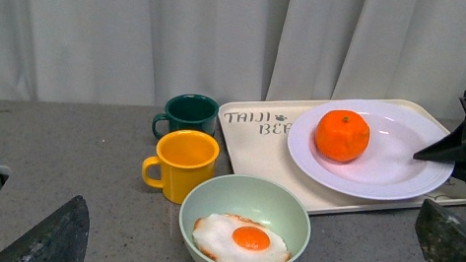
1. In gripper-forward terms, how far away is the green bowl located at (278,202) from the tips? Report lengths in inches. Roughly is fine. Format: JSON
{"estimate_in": 11}
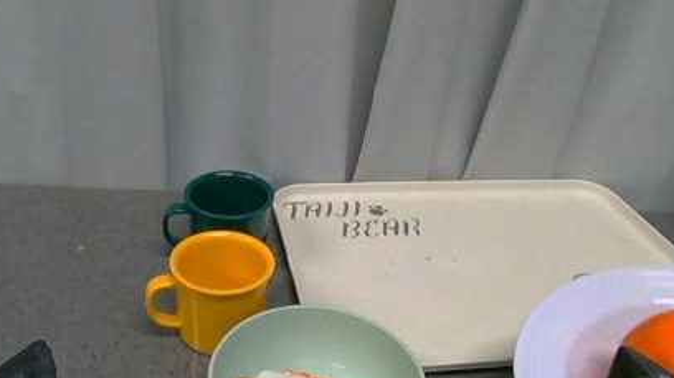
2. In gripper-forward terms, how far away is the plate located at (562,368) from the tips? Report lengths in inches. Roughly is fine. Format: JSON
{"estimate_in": 8}
